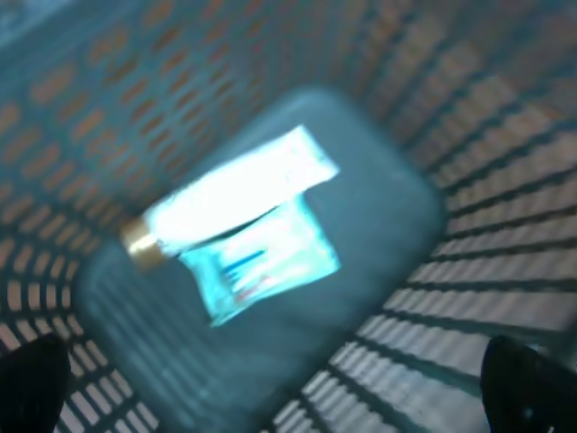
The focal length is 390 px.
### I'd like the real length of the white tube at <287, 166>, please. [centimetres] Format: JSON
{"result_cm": 19.7}

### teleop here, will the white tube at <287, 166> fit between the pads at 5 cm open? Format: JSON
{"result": false}

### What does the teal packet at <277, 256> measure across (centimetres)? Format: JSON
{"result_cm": 6.9}

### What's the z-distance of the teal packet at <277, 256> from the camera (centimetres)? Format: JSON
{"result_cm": 37.7}

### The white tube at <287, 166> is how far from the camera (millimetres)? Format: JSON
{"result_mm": 403}

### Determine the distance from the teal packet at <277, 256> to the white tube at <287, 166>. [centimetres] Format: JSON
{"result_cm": 9.5}

